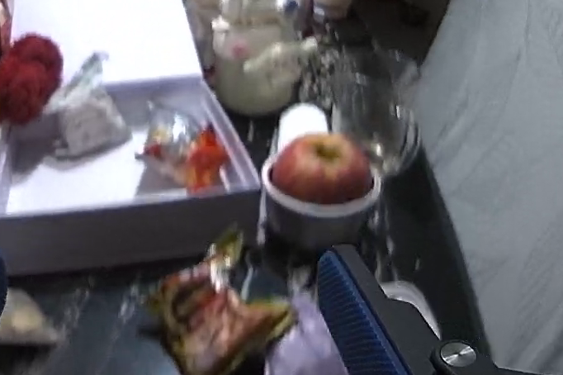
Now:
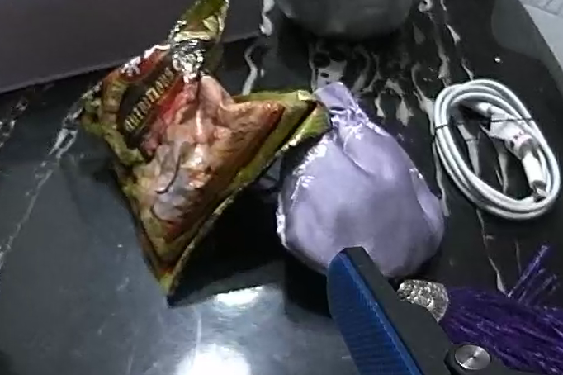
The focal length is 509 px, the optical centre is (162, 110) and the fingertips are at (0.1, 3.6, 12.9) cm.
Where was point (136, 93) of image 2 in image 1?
[185, 294]
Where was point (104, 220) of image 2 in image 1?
[157, 365]
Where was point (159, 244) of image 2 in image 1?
out of view
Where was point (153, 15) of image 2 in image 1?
[186, 230]
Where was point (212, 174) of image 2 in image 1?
[230, 346]
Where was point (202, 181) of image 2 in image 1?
[225, 349]
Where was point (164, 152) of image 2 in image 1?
[202, 329]
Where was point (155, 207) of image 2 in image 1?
[196, 361]
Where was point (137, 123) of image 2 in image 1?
[185, 311]
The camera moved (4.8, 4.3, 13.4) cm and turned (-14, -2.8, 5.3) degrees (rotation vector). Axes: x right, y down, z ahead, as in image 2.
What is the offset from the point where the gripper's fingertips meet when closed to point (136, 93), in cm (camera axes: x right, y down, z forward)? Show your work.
Match in image 1: (185, 294)
Lens distortion: small
With the camera's turn undone = (185, 294) rotated by (14, 2.8, -5.3) degrees = (219, 159)
Disparity in x = 219 − 136 = 83 px
Pixels from centre = 219 − 162 = 57 px
Depth = (focal length × move right − pixels from centre × move ahead) ÷ disparity = (509 × 4.8 − 57 × 13.4) ÷ 83 = (2443.2 − 763.8) ÷ 83 = 1679.4 ÷ 83 = 20.2 cm
Right of the camera = (x − centre x) × depth ÷ focal length = (136 − 162) × 20.2 ÷ 509 = -1.0 cm
Down from the camera = (y − centre y) × depth ÷ focal length = (93 − 110) × 20.2 ÷ 509 = -0.7 cm
From the fingertips = (right, down, depth) − fingertips = (-1.0, -0.7, 20.2) − (0.1, 3.6, 12.9) = (-1.1, -4.3, 7.3) cm
Between the fingers? no
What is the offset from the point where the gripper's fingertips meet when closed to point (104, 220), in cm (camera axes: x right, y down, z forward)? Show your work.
Match in image 1: (157, 365)
Lens distortion: large, but it mostly cancels out here
With the camera's turn undone = (157, 365) rotated by (14, 2.8, -5.3) degrees = (198, 223)
Disparity in x = 198 − 104 = 94 px
Pixels from centre = 198 − 162 = 36 px
Depth = (focal length × move right − pixels from centre × move ahead) ÷ disparity = (509 × 4.8 − 36 × 13.4) ÷ 94 = (2443.2 − 482.4) ÷ 94 = 1960.8 ÷ 94 = 20.9 cm
Right of the camera = (x − centre x) × depth ÷ focal length = (104 − 162) × 20.9 ÷ 509 = -2.4 cm
Down from the camera = (y − centre y) × depth ÷ focal length = (220 − 110) × 20.9 ÷ 509 = 4.5 cm
From the fingertips = (right, down, depth) − fingertips = (-2.4, 4.5, 20.9) − (0.1, 3.6, 12.9) = (-2.5, 0.9, 8.0) cm
Between the fingers? no
